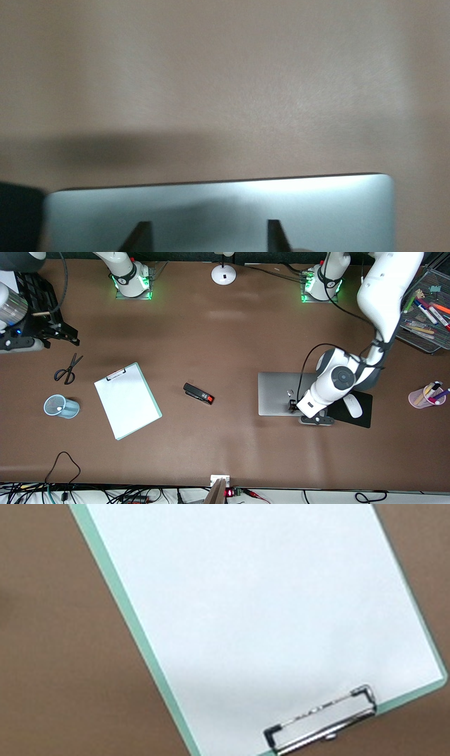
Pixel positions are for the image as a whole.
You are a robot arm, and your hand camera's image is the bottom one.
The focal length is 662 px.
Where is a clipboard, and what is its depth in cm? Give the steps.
Pixel: (247, 557)
Edge pixels: (127, 622), (373, 504)
Apparent size = sqrt((373 - 127)**2 + (622 - 504)**2) = 273 px
Actual size ~ 22.1 cm
Distance from the camera = focal length * actual size / apparent size = 662 * 22.1 / 273 = 53.6 cm
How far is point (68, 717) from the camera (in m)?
0.558
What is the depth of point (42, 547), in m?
0.540
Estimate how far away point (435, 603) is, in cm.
53.4
